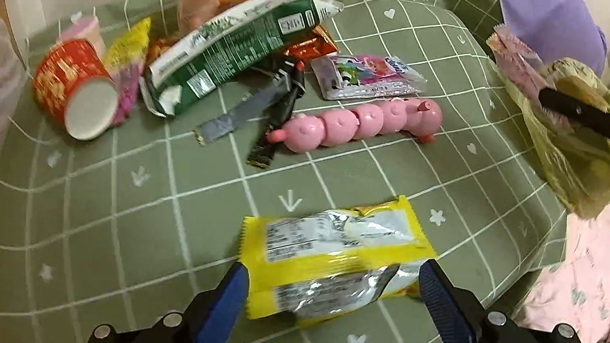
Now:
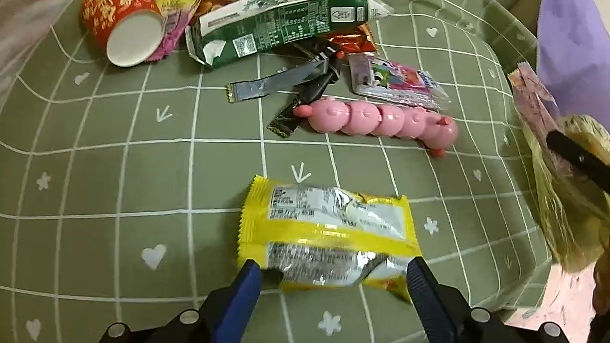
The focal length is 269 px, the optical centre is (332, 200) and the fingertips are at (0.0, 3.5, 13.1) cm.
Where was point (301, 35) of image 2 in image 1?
[255, 56]
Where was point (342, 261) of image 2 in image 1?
[353, 285]
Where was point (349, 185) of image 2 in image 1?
[343, 201]
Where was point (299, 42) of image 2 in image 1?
[255, 65]
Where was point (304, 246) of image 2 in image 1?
[310, 281]
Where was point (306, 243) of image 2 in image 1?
[312, 278]
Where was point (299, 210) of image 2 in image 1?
[296, 246]
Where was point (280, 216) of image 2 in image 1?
[278, 257]
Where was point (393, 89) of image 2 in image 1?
[365, 84]
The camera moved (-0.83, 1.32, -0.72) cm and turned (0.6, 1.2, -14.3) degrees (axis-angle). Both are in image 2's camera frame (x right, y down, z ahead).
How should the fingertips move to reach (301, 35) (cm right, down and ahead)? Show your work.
Same point in image 1: (255, 56)
Lens distortion: significant, but it mostly cancels in the depth
With the camera's turn undone = (255, 56) rotated by (-0.6, -1.2, 14.3) degrees = (287, 44)
Disparity in x = 287 - 301 = -14 px
Pixels from centre = 287 - 332 = -45 px
Depth = (focal length * move right - pixels from centre * move ahead) / disparity = (269 * (-0.83) - (-45) * (-0.72)) / (-14) = (-223.27 - 32.4) / (-14) = -255.67 / (-14) = 18.3 cm
Right of the camera ~ -2.4 cm
Down from the camera ~ -13.2 cm
Offset = (right, down, depth) - fingertips = (-2.4, -13.2, 18.3) - (0.0, 3.5, 13.1) = (-2.4, -16.7, 5.2) cm
Is that point where the fingertips would close? no
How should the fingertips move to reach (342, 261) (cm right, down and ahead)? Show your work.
Same point in image 1: (353, 285)
Lens distortion: small
With the camera's turn undone = (353, 285) rotated by (-0.6, -1.2, 14.3) degrees = (325, 290)
Disparity in y = 290 - 261 = 29 px
Pixels from centre = 290 - 200 = 90 px
Depth = (focal length * move down - pixels from centre * move ahead) / disparity = (269 * 1.32 - 90 * (-0.72)) / 29 = (355.08 - (-64.8)) / 29 = 419.88 / 29 = 14.5 cm
Right of the camera = (x - centre x) * depth / focal length = (342 - 332) * 14.5 / 269 = 0.5 cm
Down from the camera = (y - centre y) * depth / focal length = (261 - 200) * 14.5 / 269 = 3.3 cm
Offset = (right, down, depth) - fingertips = (0.5, 3.3, 14.5) - (0.0, 3.5, 13.1) = (0.5, -0.2, 1.4) cm
Is that point where the fingertips would close? maybe
